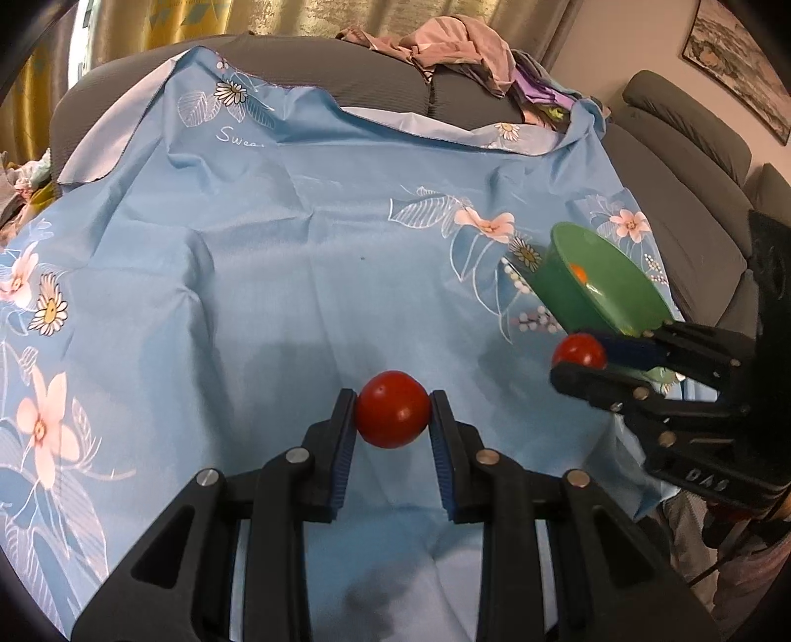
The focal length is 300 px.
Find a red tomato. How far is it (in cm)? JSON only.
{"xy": [394, 406], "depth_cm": 10.4}
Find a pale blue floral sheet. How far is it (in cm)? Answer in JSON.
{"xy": [273, 248], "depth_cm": 24.6}
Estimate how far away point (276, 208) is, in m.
0.242
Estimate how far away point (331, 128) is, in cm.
43.8
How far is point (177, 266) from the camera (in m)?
0.175
